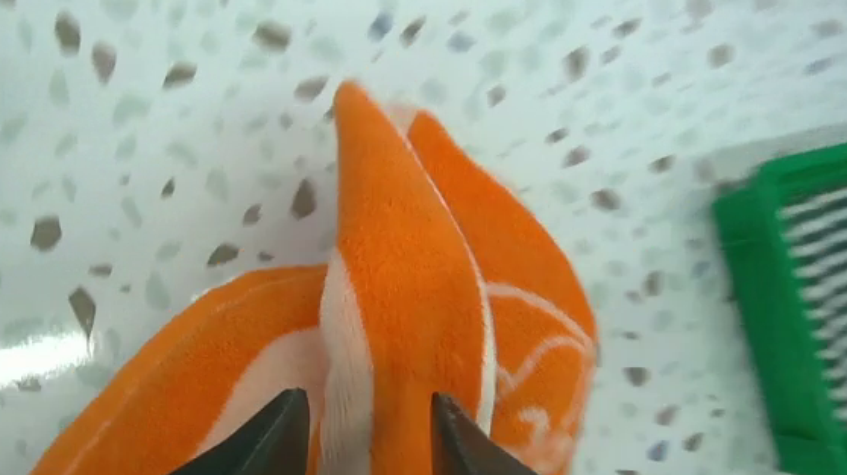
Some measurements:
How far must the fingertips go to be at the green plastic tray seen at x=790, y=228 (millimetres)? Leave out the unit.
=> 416
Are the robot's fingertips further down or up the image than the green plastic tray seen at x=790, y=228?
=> down
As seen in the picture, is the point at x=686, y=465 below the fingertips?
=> yes
